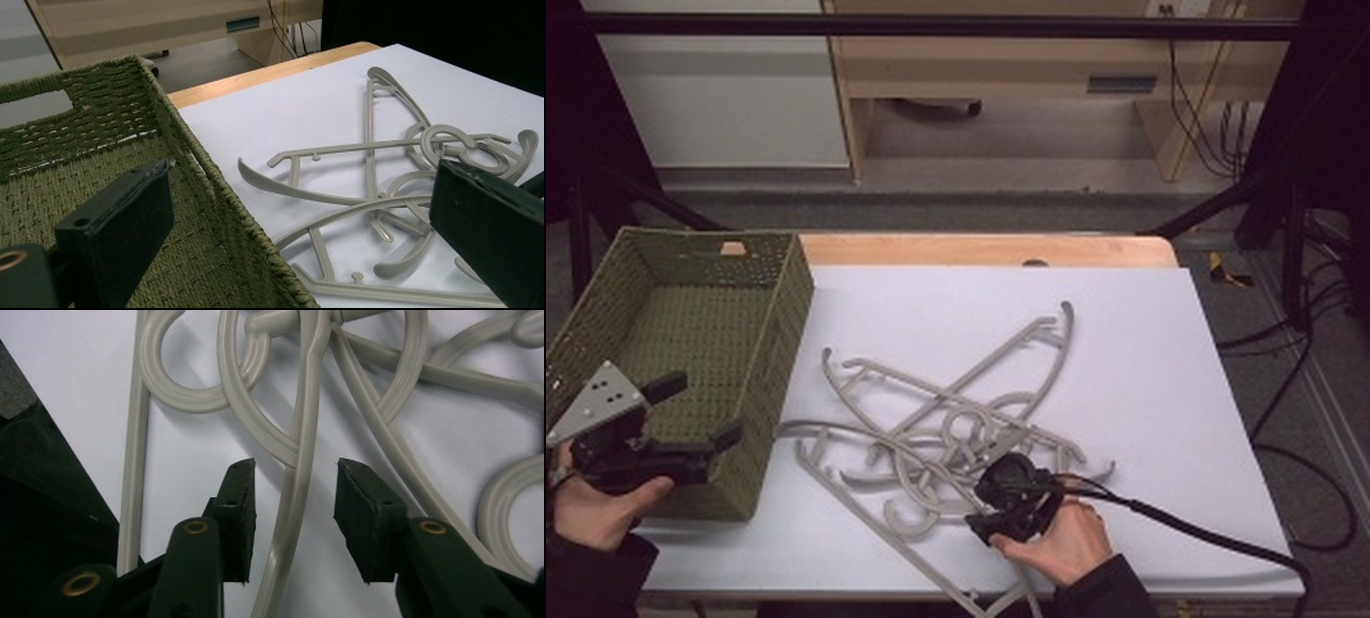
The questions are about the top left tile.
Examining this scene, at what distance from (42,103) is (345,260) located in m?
1.423

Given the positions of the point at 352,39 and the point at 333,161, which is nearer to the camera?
the point at 333,161

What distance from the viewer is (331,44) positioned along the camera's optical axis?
60.25 inches

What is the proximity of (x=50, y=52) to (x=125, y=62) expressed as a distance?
3.608ft

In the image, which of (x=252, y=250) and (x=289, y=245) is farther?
(x=289, y=245)

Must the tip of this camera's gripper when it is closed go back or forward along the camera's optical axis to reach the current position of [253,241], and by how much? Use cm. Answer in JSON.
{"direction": "forward", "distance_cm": 3.9}

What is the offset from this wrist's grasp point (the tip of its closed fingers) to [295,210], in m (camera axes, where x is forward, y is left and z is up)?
(0.194, -0.016, -0.054)

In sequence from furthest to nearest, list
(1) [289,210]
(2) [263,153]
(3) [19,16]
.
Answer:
(3) [19,16]
(2) [263,153]
(1) [289,210]

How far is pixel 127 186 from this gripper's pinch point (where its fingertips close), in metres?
0.063

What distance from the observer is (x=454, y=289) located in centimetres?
24.5

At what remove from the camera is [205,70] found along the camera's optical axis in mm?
1895

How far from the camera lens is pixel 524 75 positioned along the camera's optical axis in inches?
32.21

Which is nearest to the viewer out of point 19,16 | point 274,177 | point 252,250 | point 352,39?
point 252,250

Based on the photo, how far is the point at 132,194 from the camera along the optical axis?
72 mm

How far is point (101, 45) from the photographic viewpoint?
1.216m

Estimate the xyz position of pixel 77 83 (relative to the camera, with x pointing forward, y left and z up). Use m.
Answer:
(0.312, 0.220, 0.079)

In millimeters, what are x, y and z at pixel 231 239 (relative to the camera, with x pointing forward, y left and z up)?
(214, 32, -66)

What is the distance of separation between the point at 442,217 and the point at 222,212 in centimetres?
15.0

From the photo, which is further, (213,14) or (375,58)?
(213,14)

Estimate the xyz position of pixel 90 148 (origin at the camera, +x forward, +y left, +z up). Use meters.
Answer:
(0.360, 0.237, 0.007)

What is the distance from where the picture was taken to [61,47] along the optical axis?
3.737 feet

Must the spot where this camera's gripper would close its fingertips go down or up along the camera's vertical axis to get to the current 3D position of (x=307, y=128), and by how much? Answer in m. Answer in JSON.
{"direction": "up", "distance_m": 0.045}

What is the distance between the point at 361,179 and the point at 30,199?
378mm

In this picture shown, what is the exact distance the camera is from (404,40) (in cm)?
113.7

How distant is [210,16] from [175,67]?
0.623 m

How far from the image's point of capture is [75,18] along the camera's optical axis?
1115mm

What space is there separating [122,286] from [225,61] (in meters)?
2.087
